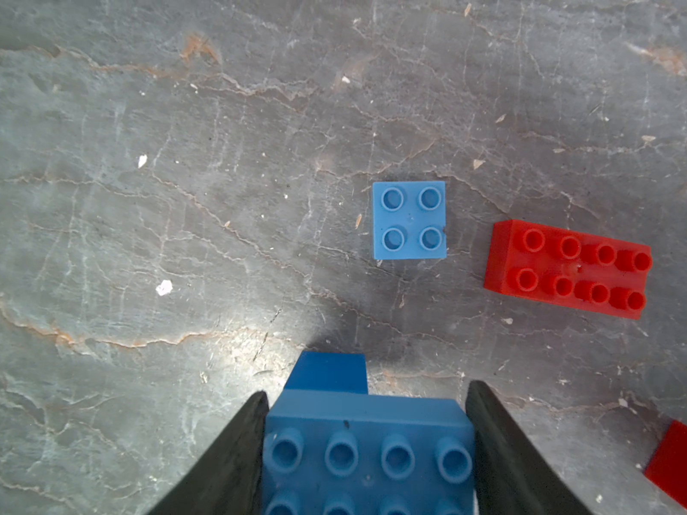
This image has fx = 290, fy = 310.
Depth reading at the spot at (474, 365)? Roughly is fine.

Approximately 14 cm

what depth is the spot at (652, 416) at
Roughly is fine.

Approximately 14 cm

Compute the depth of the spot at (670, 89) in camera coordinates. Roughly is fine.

Approximately 13 cm

